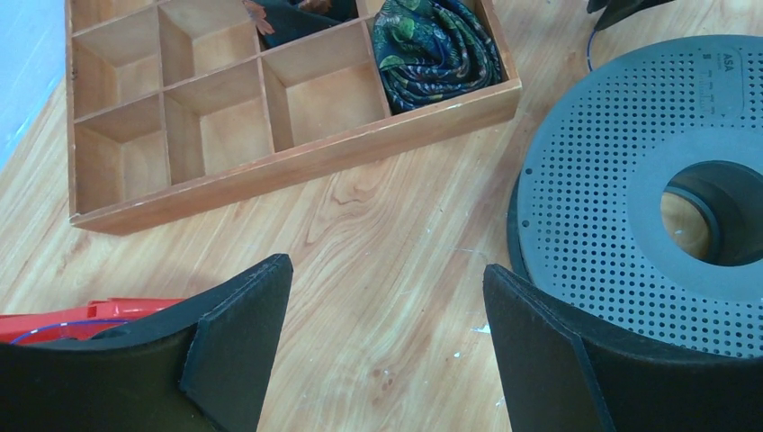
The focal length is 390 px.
If this photo were rotated 180 degrees, would the wooden divided tray at pixel (215, 119) end up left of centre?
no

Would an arrow drawn from the gripper pointing away from the perforated dark grey spool at pixel (660, 114) aim to the left or right?
left

